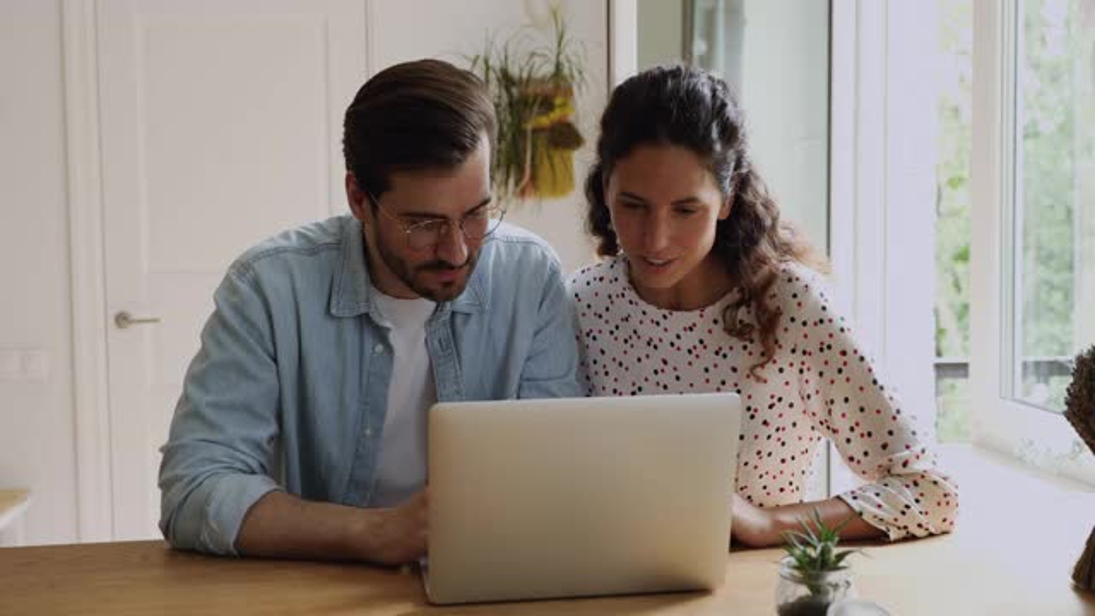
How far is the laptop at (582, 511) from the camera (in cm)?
139.7
